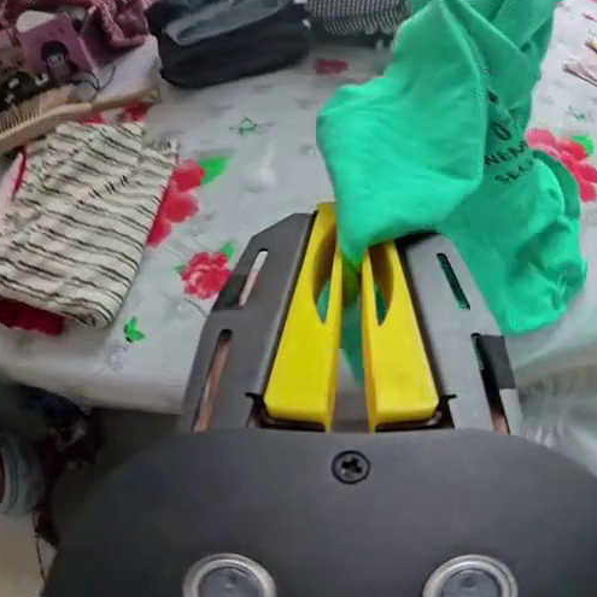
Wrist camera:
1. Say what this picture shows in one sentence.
A gripper with yellow fingers is holding a green piece of clothing over a white surface covering printed with red flowers.
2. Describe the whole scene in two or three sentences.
A dark gripper with yellow fingers pinches a bright green garment with dark lettering above a white, flower-printed cover. A folded striped cloth lies to the left, near a wooden brush. A dark pouch and other assorted items sit toward the back.
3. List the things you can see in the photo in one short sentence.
A gripper with yellow fingers, a green garment, a striped folded cloth, a wooden brush, a dark pouch and a floral-patterned cover are in view.
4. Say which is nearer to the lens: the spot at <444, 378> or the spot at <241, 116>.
The spot at <444, 378> sits closer.
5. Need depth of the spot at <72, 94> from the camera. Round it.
The spot at <72, 94> sits about 26 inches away.
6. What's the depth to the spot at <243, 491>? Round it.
About 2 inches.
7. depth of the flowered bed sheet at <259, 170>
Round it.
Roughly 22 inches.
